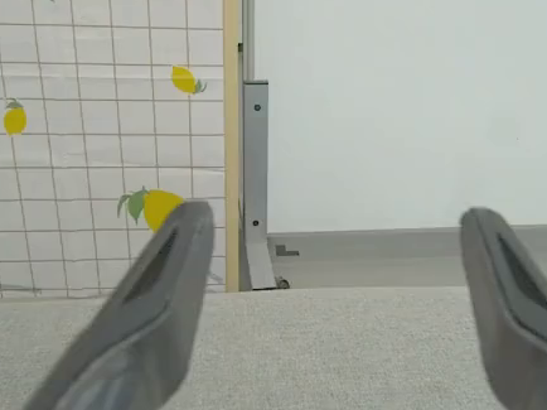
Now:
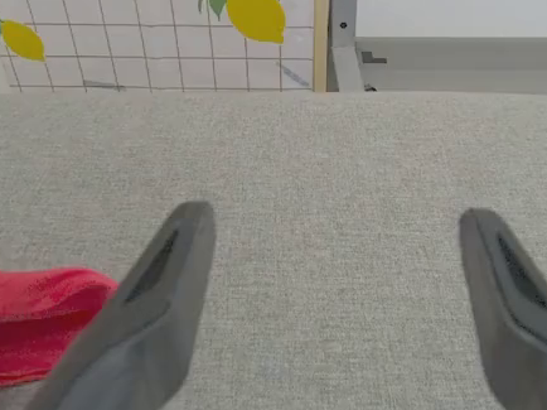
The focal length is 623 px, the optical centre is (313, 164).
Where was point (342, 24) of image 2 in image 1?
[254, 222]
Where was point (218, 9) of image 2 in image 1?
[136, 214]
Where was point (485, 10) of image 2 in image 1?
[384, 206]
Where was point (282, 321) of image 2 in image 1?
out of view
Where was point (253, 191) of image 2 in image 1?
hidden
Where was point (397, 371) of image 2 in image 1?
out of view
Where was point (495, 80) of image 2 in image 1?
[400, 268]
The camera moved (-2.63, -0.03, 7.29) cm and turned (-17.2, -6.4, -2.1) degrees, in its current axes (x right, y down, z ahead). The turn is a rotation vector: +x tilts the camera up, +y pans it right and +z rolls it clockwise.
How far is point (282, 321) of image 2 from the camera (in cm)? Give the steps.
In image 1: out of view, so can't triangulate
Estimated depth ≈ 24.4 cm
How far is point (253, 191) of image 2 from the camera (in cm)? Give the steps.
In image 1: hidden, so can't triangulate
Estimated depth ≈ 31.1 cm
